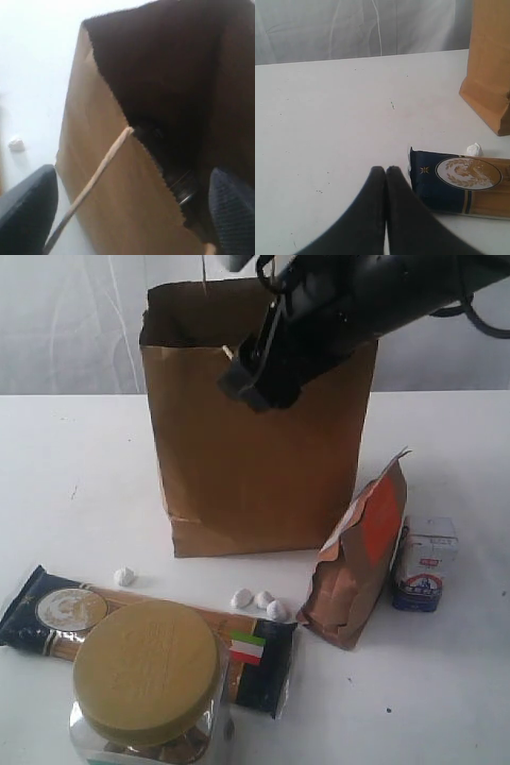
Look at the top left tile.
By how much, and which way, is the dark tin can at (184, 188) off to the side of the gripper?

2.0 cm right

